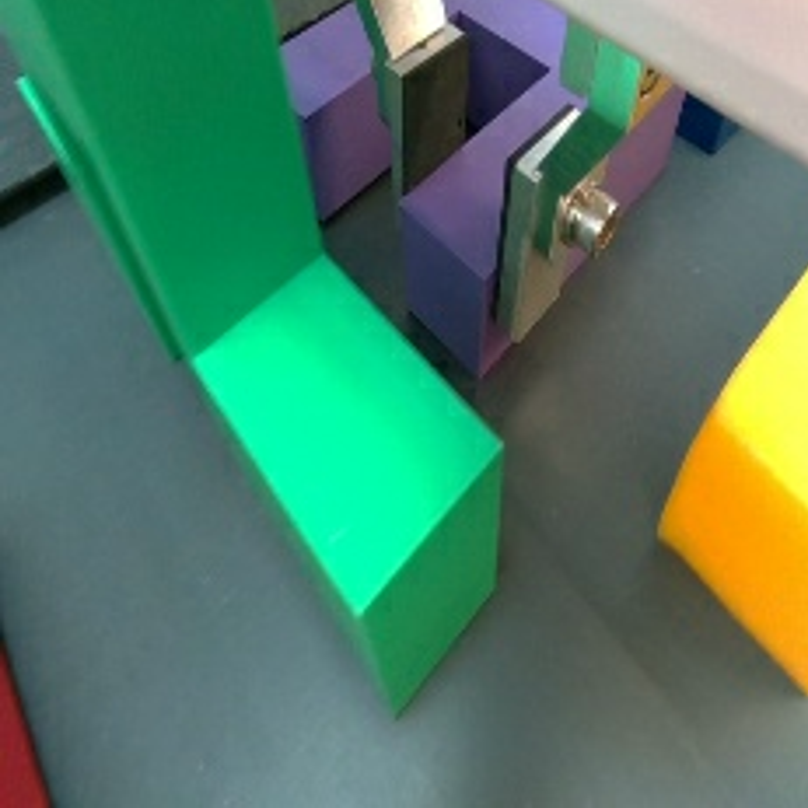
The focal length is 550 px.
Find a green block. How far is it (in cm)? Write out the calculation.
Pixel: (386, 480)
Edge pixels: (293, 523), (474, 417)
Size in the image = √((474 − 293)² + (523 − 417)²) = 210 px
Actual size ≈ 3.1 cm
Distance = focal length × actual size / size in the image = 550 × 3.1 / 210 = 8.1 cm
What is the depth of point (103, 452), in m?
0.146
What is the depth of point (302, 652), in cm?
11.9
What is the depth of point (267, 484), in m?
0.093
